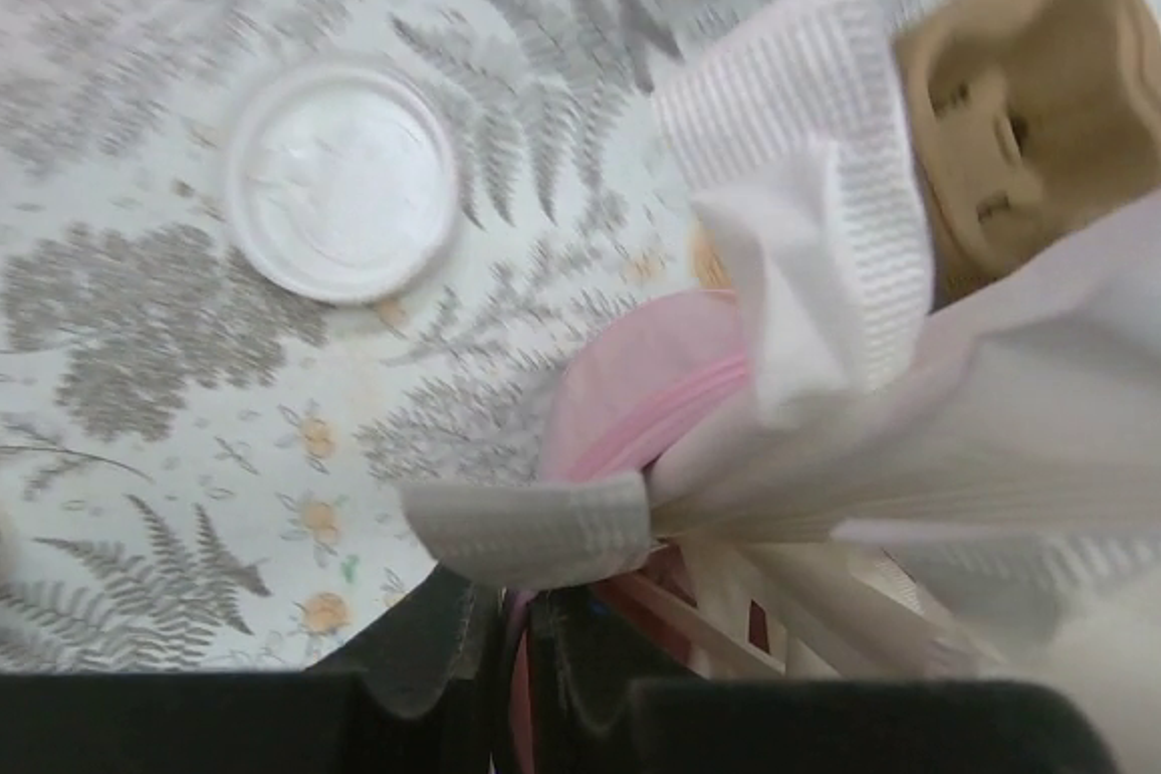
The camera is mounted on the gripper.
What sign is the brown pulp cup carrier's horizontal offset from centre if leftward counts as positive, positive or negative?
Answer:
negative
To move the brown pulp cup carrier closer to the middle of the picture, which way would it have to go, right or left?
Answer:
left
